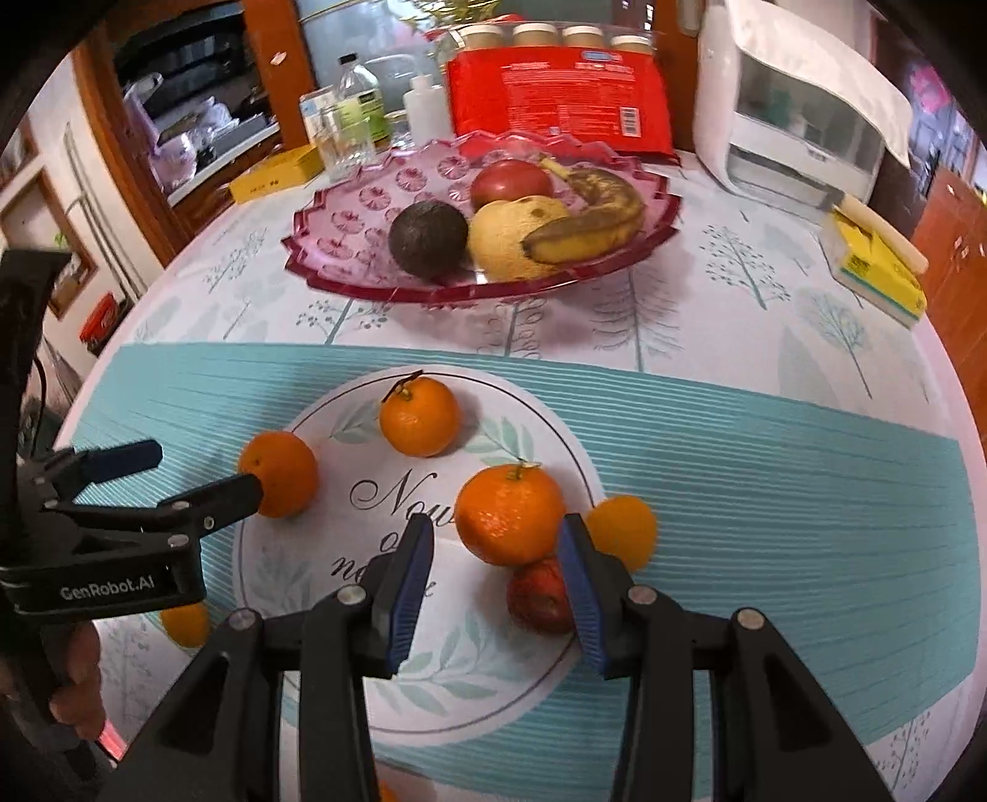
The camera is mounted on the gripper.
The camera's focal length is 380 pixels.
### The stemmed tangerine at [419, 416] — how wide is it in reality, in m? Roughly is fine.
It's about 0.04 m across.

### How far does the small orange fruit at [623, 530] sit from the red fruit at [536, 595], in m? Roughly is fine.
Roughly 0.04 m.

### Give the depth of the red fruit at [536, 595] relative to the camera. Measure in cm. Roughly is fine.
About 13 cm.

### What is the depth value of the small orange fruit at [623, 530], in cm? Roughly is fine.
Somewhere near 14 cm.

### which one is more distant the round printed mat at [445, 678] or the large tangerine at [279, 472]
Probably the large tangerine.

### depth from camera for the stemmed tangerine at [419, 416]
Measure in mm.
Looks like 172 mm.

